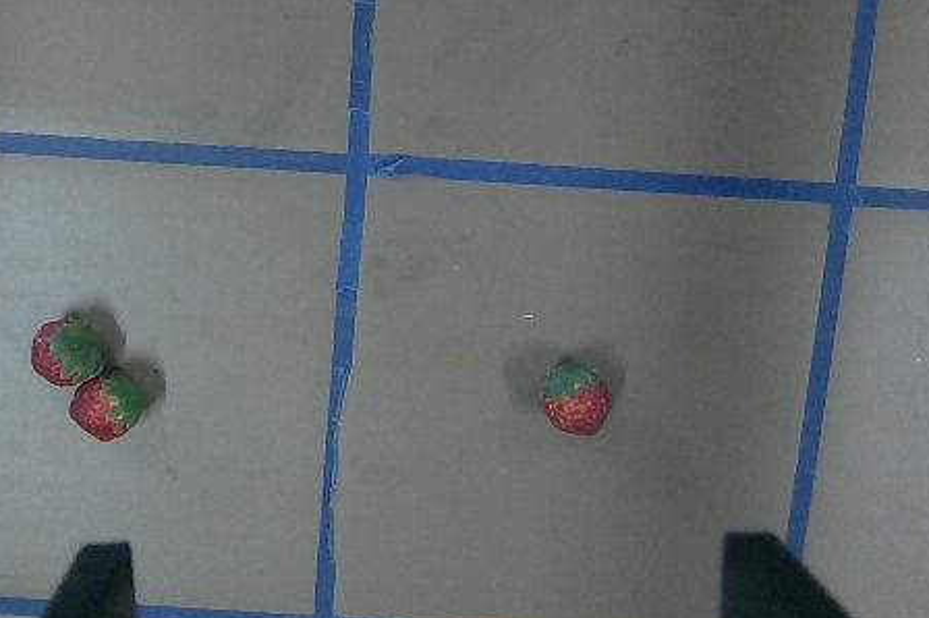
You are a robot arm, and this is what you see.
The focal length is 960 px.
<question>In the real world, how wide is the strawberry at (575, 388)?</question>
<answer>3.1cm</answer>
